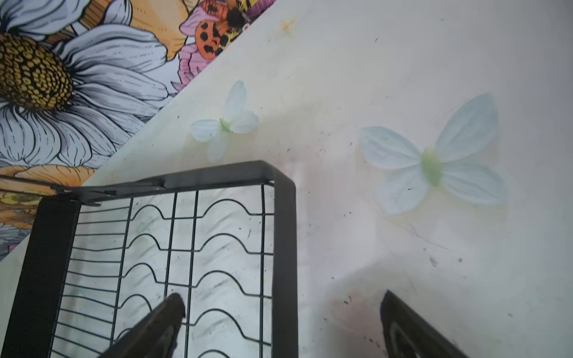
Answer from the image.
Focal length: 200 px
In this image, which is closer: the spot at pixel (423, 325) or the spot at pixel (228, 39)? The spot at pixel (423, 325).
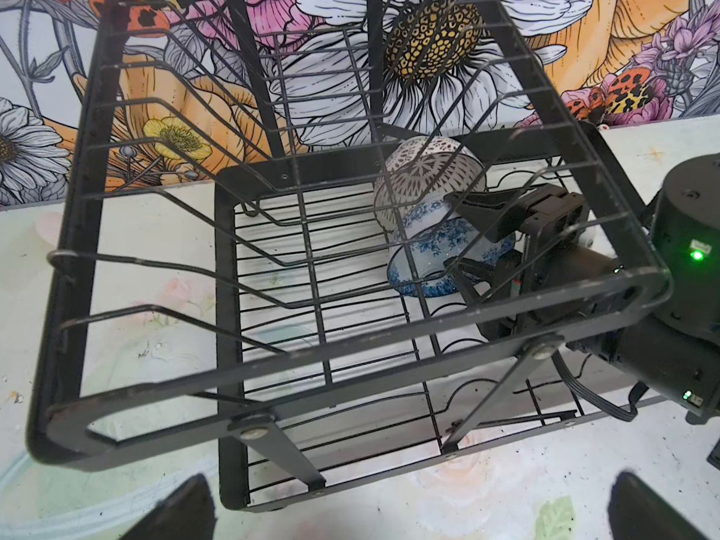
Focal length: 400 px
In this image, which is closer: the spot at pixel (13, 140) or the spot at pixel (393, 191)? The spot at pixel (393, 191).
